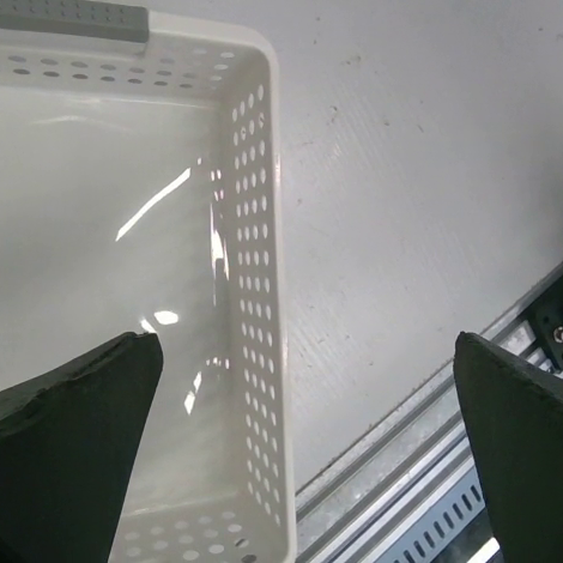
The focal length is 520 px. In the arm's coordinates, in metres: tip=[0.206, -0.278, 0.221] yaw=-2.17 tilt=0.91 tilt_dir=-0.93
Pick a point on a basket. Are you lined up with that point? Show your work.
Basket: pixel (37, 161)
Going straight down, the gripper lands at: (182, 299)
Gap right in the image ~ -0.084 m
Gap up in the image ~ 0.083 m
Image right, in the arm's axes = (cos(yaw), sin(yaw)) = (cos(-2.17), sin(-2.17)) = (-0.564, -0.826)
Image up, in the arm's axes = (-sin(yaw), cos(yaw)) = (0.826, -0.564)
Move = gap right * image right + gap up * image up = -0.084 * (-0.564, -0.826) + 0.083 * (0.826, -0.564) = (0.116, 0.023) m
New position = tip + move = (0.206, -0.278) + (0.116, 0.023) = (0.322, -0.255) m
Length of the move = sqrt(0.116**2 + 0.023**2) = 0.118 m
Lined up (within 0.02 m)? 0.118 >= 0.02, so no
